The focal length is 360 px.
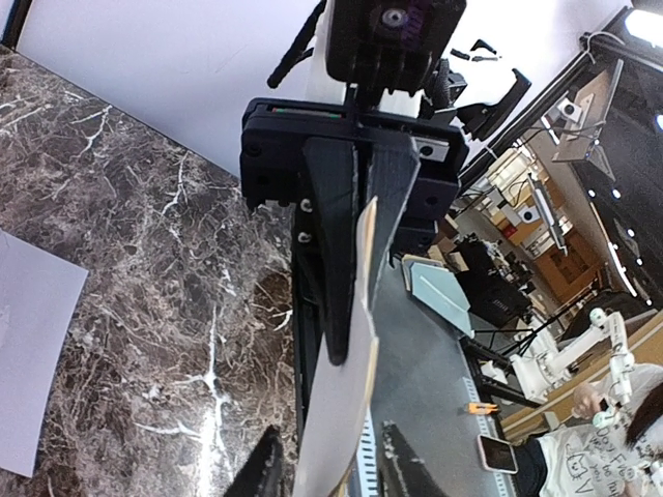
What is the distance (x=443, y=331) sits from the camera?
807 mm

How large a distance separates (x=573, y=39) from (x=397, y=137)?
0.779 meters

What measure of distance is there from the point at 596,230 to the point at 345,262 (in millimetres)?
5993

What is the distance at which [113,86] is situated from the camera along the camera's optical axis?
1.829 feet

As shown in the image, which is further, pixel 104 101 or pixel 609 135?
pixel 609 135

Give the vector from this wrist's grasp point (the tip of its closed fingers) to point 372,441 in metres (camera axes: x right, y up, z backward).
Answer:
(0.064, -0.204, -0.337)

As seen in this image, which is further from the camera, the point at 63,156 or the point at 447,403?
the point at 447,403

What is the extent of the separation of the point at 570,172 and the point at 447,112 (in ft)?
20.207

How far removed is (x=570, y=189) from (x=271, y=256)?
5969mm

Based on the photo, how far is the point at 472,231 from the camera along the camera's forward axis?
4097mm

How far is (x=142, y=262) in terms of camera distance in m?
0.384

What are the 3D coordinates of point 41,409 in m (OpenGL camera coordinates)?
(-0.229, -0.130, -0.205)

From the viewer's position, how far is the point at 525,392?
2.781 feet

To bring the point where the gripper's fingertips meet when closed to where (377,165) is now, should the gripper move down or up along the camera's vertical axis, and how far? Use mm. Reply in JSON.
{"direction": "up", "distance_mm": 86}

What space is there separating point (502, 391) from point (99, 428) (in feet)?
2.878

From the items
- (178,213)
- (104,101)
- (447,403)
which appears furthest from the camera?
(447,403)

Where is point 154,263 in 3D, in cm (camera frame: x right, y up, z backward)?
(-20.3, -1.6, -39.6)

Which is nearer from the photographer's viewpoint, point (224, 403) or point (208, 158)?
point (224, 403)

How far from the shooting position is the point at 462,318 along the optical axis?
877mm

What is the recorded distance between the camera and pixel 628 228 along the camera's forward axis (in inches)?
151.84

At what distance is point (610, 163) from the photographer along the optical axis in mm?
3682

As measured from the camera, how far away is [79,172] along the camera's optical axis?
1.288ft

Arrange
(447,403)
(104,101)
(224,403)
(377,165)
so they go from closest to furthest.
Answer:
1. (377,165)
2. (224,403)
3. (104,101)
4. (447,403)

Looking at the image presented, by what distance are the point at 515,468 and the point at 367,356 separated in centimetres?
76.9

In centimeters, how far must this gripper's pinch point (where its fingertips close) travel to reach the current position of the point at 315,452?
1.5

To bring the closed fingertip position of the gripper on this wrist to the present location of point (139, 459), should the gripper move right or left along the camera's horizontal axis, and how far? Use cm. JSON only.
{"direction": "left", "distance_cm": 15.9}

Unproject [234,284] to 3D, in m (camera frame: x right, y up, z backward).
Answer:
(-0.119, -0.046, -0.468)
